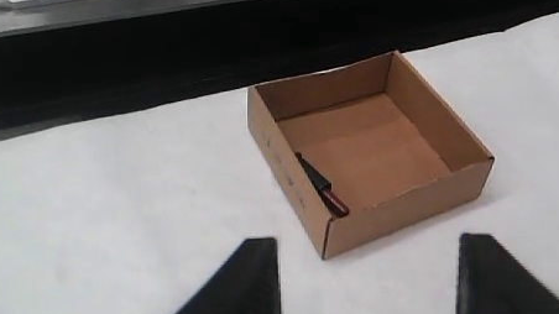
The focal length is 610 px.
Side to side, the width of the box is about 15 centimeters.
